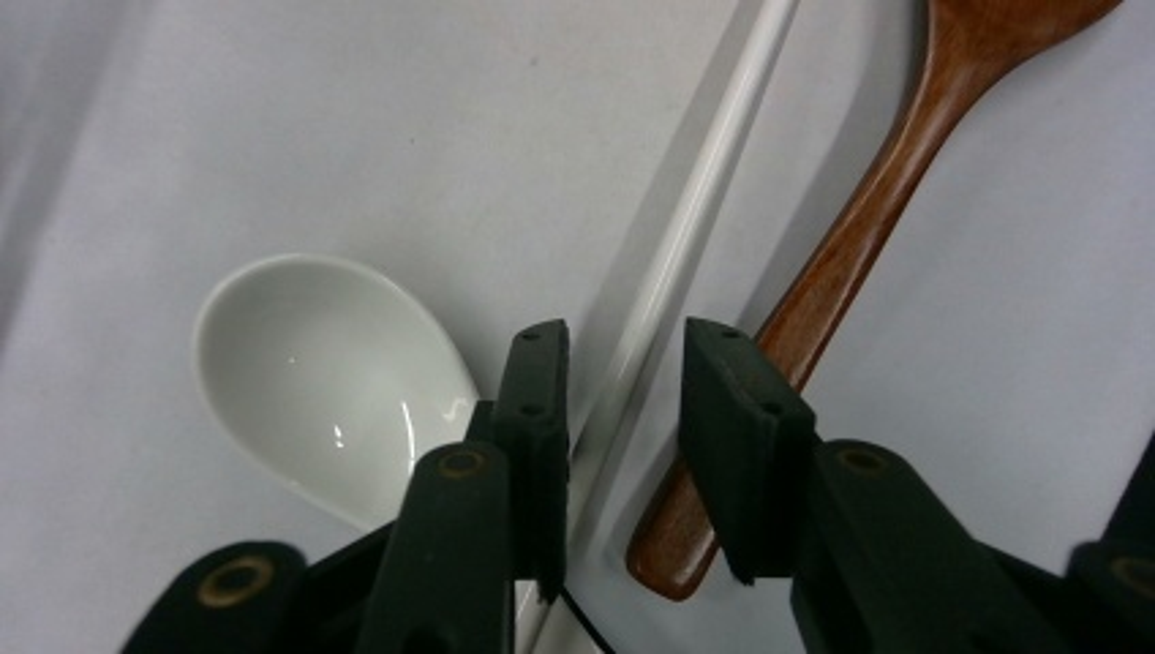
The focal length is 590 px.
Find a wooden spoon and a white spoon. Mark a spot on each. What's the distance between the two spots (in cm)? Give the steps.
Wooden spoon: pixel (987, 34), depth ~ 10.4 cm
White spoon: pixel (333, 380), depth ~ 10.9 cm
Gap across the image ~ 13.3 cm
Depth gap = 10.9 - 10.4 = 0.5 cm
Straight-line distance = sqrt(gap across the image**2 + depth gap**2) = sqrt(13.3**2 + 0.5**2) = 13.3 cm
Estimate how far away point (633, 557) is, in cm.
11.6
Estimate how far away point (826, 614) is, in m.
0.06
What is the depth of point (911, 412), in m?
0.12
